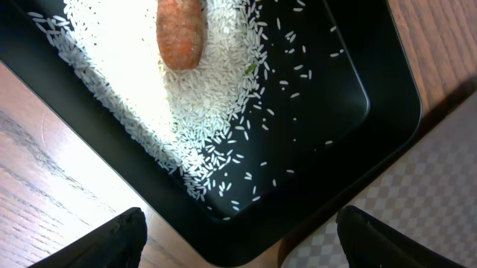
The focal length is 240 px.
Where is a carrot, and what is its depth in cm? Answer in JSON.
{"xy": [179, 30], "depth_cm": 13.1}
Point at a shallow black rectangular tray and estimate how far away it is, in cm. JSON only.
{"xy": [376, 107], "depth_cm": 20.1}
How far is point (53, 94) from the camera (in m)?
0.122
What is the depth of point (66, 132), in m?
0.160
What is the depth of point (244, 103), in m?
0.180
